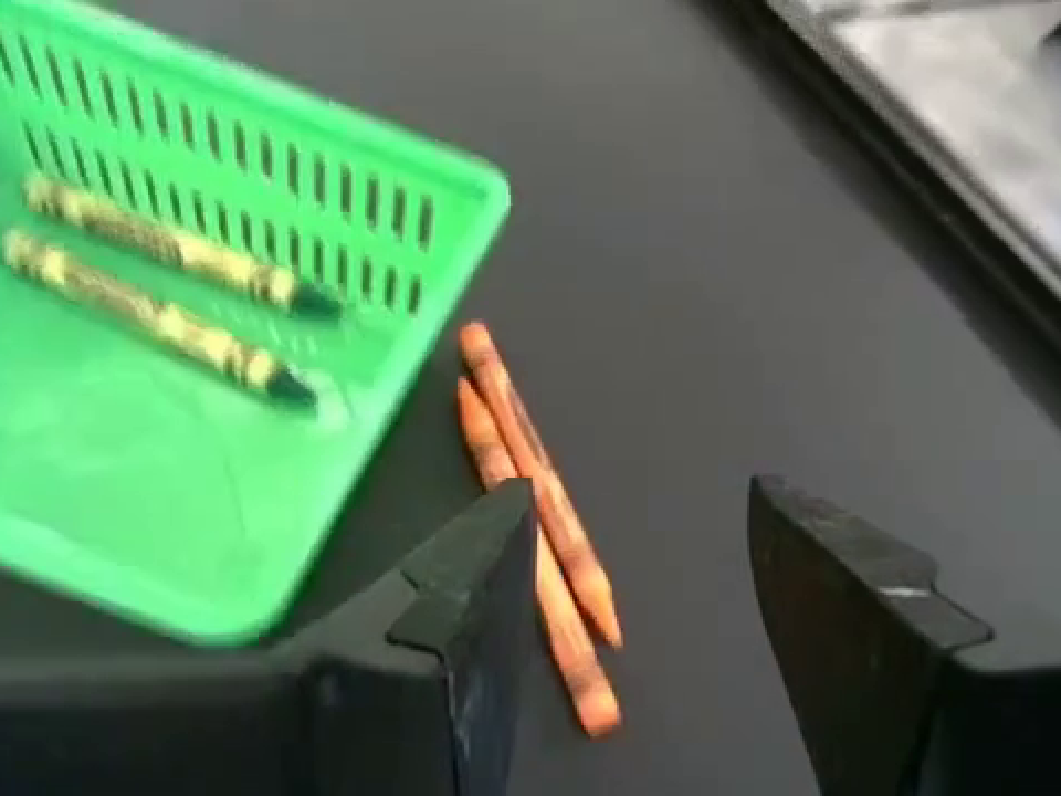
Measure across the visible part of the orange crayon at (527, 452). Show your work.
Actual span ~ 9.6 cm
Opposite edges: (467, 325), (620, 646)
Span in the image = sqrt((620 - 467)**2 + (646 - 325)**2) = 356 px
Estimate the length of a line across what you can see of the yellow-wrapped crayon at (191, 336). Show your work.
Actual span ~ 9.0 cm
Opposite edges: (2, 242), (312, 397)
Span in the image = sqrt((312 - 2)**2 + (397 - 242)**2) = 347 px
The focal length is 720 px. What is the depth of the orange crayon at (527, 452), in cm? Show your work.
Depth = focal length * actual span / span in the image = 720 * 9.6 / 356 = 19.4 cm
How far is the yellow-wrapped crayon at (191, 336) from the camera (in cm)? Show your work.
Depth = focal length * actual span / span in the image = 720 * 9.0 / 347 = 18.7 cm
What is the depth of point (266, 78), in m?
0.253
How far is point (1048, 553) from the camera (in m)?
0.216
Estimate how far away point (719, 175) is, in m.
0.280
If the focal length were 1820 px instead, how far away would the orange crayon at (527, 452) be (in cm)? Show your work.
Depth = focal length * actual span / span in the image = 1820 * 9.6 / 356 = 49.1 cm
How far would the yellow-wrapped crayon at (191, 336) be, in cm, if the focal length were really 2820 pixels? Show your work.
Depth = focal length * actual span / span in the image = 2820 * 9.0 / 347 = 73.1 cm
